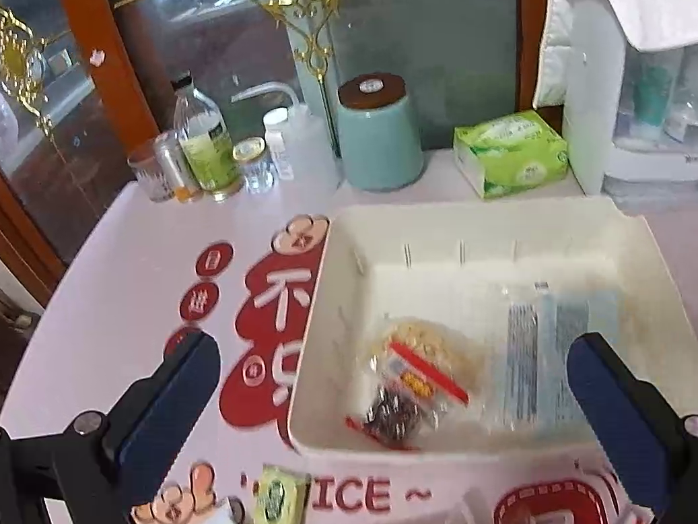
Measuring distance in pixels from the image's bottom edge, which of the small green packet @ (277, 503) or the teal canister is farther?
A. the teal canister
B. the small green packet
A. the teal canister

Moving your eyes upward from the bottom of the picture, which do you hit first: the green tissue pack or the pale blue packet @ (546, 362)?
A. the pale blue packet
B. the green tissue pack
A. the pale blue packet

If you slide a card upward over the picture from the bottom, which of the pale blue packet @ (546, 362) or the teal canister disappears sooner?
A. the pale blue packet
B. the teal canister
A. the pale blue packet

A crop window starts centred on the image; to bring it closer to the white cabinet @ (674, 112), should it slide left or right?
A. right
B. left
A. right

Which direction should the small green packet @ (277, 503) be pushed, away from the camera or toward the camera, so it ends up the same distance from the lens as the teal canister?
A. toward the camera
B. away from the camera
B. away from the camera

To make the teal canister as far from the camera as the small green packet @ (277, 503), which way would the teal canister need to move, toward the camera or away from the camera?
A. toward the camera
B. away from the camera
A. toward the camera

